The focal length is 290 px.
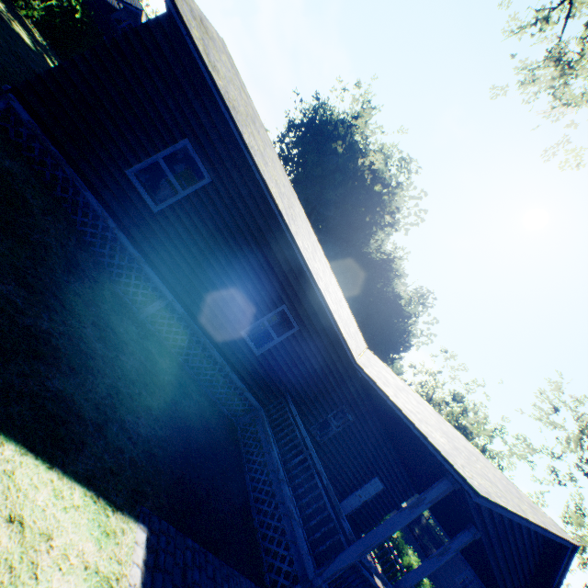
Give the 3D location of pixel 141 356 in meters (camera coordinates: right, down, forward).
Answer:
(-3.53, 1.44, 6.82)

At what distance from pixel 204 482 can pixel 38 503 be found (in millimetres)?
3689

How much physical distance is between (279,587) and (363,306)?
129 feet

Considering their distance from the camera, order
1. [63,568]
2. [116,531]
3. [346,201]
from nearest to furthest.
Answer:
[63,568] → [116,531] → [346,201]

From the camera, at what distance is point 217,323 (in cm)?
855

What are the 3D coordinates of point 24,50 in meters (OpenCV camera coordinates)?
(-8.36, -7.54, 9.12)

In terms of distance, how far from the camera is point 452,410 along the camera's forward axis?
153 feet

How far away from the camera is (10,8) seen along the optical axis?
10.8m

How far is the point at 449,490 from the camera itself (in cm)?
600

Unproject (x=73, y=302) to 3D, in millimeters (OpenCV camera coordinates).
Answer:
(-4178, 165, 5559)

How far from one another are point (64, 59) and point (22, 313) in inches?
732

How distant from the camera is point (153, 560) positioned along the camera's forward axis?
3.91 metres

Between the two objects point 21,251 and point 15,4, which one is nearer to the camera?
point 21,251

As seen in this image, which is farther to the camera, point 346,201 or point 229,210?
point 346,201

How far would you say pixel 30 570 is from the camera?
2660mm

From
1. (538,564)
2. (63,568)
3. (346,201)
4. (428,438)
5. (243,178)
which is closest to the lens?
(63,568)

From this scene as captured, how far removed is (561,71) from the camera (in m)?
10.2

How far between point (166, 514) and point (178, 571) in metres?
0.76

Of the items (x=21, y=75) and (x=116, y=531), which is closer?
(x=116, y=531)

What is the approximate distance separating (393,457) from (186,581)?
11.5m

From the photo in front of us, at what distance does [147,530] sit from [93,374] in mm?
2497

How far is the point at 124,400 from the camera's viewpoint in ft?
17.4

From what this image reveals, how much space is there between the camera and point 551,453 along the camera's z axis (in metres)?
18.4
